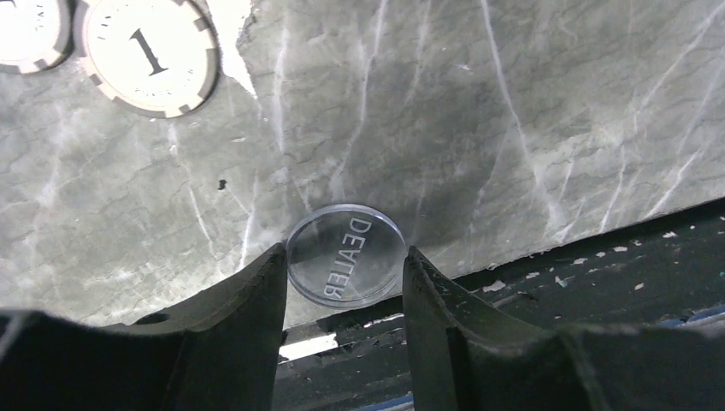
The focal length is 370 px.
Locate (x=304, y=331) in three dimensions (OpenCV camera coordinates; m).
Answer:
(-0.027, 0.059, 0.176)

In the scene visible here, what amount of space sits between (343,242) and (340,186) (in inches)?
0.97

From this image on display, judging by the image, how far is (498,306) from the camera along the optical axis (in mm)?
178

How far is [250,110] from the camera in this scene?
124 mm

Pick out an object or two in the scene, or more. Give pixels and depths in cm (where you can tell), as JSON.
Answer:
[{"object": "clear disc", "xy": [346, 255]}, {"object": "white chip", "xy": [150, 56], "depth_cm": 11.2}]

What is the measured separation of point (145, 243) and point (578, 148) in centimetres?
17.4

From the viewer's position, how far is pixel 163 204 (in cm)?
13.7

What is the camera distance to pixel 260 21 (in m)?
0.11

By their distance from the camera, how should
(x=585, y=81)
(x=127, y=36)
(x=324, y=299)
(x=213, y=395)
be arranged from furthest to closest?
(x=324, y=299)
(x=585, y=81)
(x=127, y=36)
(x=213, y=395)

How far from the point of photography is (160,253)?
0.15 m

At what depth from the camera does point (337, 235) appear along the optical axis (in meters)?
0.15

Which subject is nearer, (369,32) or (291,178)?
(369,32)

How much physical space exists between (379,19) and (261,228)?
3.41 inches

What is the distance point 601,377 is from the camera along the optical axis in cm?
3.1

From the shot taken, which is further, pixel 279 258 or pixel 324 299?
pixel 324 299

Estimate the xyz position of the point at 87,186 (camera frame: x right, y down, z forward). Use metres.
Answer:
(-0.098, -0.008, 0.131)

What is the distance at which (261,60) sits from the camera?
11.7 centimetres

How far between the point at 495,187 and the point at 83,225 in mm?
160
